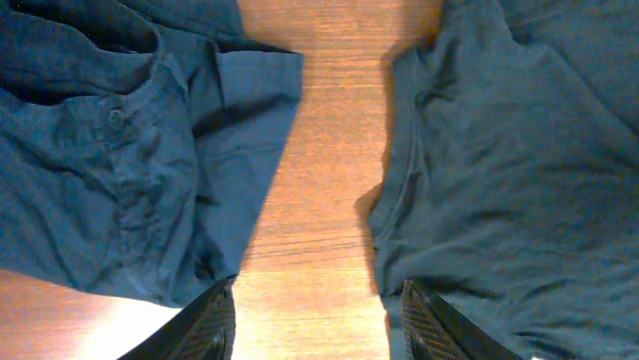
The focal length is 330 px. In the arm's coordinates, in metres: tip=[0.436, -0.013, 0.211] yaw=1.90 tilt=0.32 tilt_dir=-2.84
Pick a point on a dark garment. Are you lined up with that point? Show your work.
Dark garment: at (150, 100)
Where the gripper would land: (317, 185)
Error right in the picture ≈ -0.117 m
Error up in the picture ≈ 0.071 m
Picture right, in the arm's axes = (cos(yaw), sin(yaw)) = (cos(1.90), sin(1.90)) = (-0.323, 0.946)
Picture up, in the arm's axes = (-sin(yaw), cos(yaw)) = (-0.946, -0.323)
Move = error right * picture right + error up * picture up = -0.117 * (-0.323, 0.946) + 0.071 * (-0.946, -0.323) = (-0.029, -0.134) m
New position = tip + move = (0.436, -0.013) + (-0.029, -0.134) = (0.407, -0.147) m
Distance to move = sqrt((-0.029)^2 + (-0.134)^2) = 0.137 m
Lined up (within 0.02 m)? 0.137 >= 0.02, so no
